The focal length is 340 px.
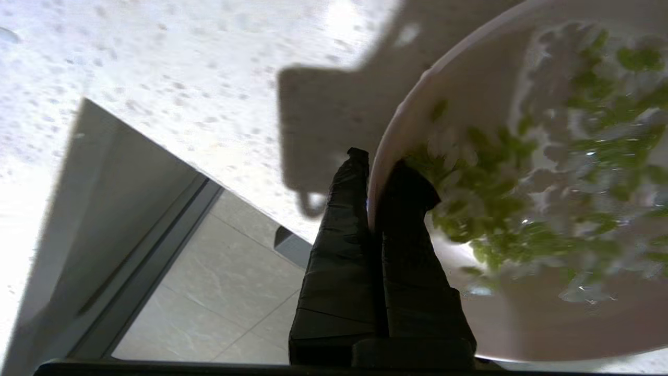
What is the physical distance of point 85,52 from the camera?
5.97 inches

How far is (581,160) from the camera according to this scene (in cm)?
13.4

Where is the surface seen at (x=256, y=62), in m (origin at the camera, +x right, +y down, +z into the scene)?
(-0.032, -0.054, 0.142)

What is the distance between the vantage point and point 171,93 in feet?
0.515

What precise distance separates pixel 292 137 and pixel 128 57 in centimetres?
7.9

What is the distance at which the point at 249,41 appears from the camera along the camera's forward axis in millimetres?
137

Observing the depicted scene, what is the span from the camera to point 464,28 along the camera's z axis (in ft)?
0.396

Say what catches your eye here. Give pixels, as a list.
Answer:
- bowl (469, 94)

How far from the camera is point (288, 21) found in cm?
13.0

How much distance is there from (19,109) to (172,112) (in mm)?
84

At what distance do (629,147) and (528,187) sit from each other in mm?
36

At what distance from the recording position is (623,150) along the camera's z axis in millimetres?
127

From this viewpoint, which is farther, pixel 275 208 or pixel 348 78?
pixel 275 208

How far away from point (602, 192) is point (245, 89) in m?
0.154

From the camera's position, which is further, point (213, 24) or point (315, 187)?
point (315, 187)

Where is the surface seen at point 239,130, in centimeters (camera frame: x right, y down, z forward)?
(-4.5, -3.0, 16.3)

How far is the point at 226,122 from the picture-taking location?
0.162 m
